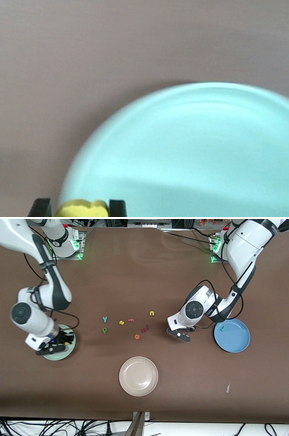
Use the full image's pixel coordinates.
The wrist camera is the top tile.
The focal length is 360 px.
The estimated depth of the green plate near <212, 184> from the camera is 26 centimeters.
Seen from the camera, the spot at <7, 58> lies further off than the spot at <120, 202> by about 9 centimeters.
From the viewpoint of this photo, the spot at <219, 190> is 26 centimeters away.
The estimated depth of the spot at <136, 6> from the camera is 25 centimeters.
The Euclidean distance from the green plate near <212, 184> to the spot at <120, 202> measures 12 centimeters.
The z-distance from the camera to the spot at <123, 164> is 25 centimeters.
